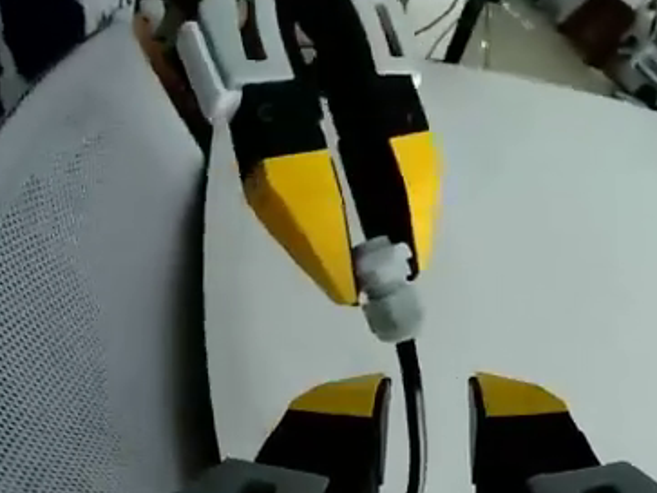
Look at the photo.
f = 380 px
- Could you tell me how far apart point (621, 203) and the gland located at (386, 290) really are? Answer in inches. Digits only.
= 19.8
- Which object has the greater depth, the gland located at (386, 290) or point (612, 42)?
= point (612, 42)
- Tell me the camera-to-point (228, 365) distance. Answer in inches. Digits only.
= 10.3
